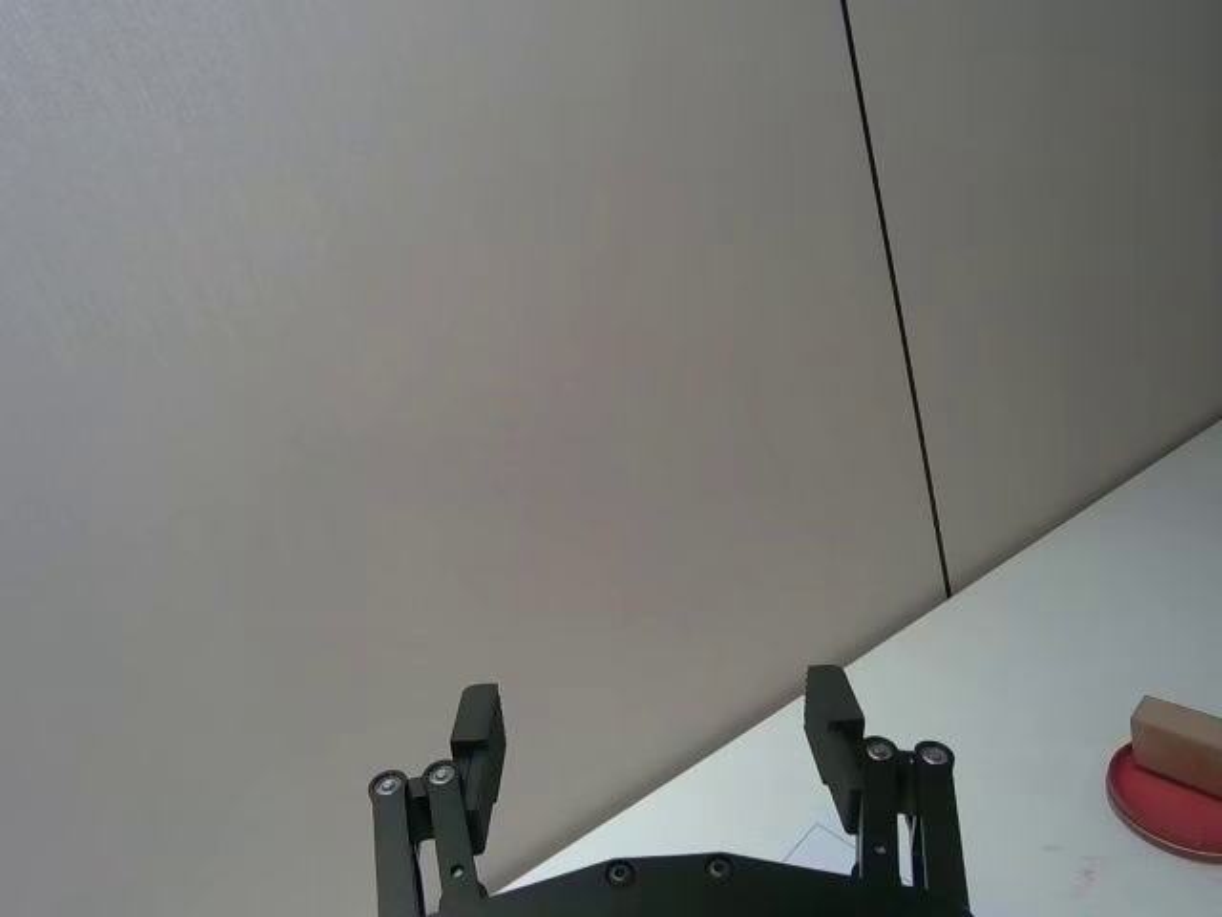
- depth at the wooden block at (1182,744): 313 mm
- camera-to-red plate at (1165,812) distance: 319 mm
